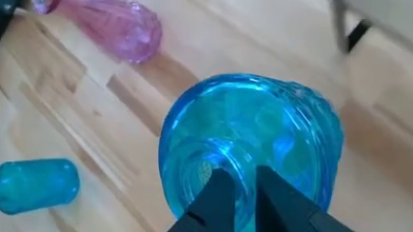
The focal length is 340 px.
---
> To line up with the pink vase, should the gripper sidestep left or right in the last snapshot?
left
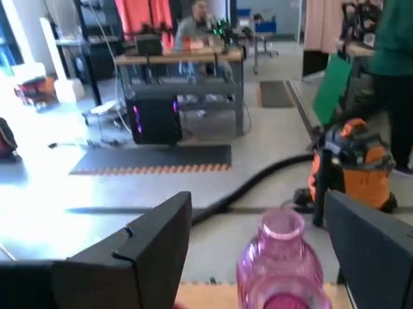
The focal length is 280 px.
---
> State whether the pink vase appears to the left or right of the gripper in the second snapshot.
right
